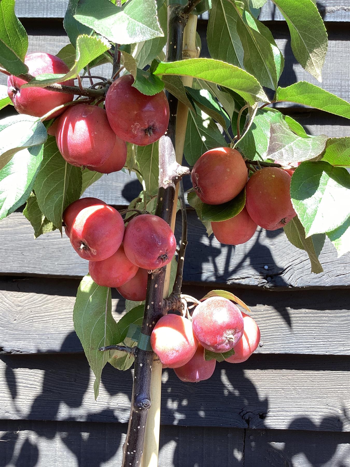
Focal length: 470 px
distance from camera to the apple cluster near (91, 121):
27 cm
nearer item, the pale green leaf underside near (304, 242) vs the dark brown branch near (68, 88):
the dark brown branch
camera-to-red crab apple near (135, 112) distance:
26 cm
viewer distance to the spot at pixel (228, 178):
29 cm
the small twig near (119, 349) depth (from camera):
31 cm
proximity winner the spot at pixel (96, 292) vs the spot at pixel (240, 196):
the spot at pixel (240, 196)
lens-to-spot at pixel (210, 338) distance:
30 cm
